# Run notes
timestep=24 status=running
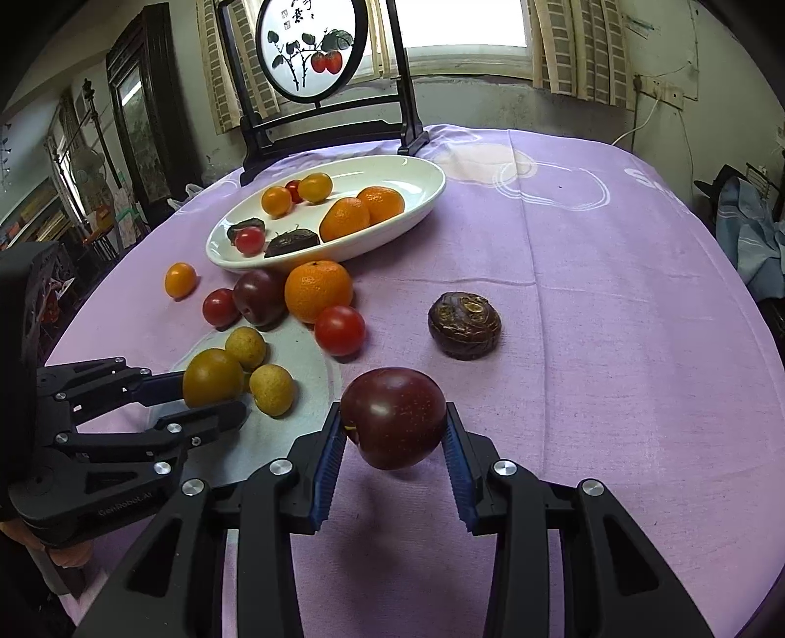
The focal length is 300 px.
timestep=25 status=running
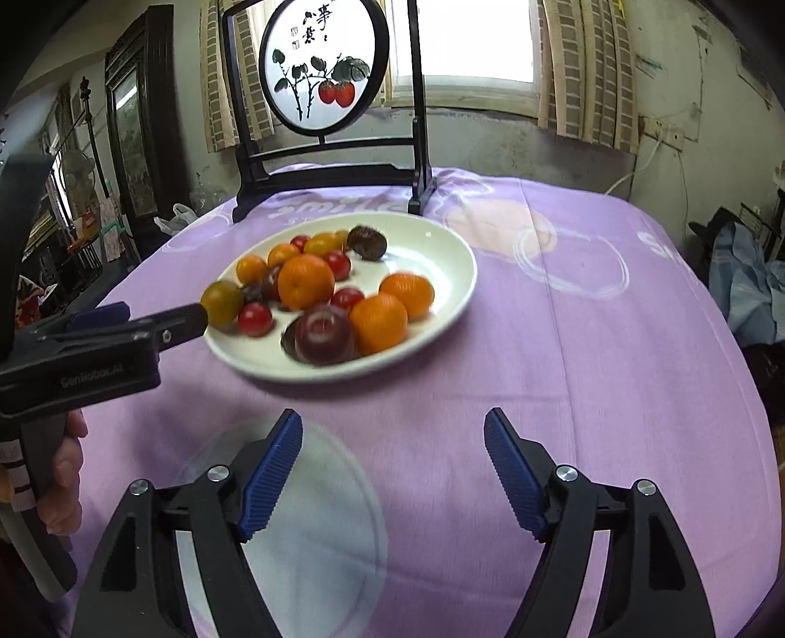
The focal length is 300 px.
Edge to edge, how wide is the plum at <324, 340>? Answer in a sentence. To grasp the plum at <324, 340>, the gripper must open about 3.6 cm.
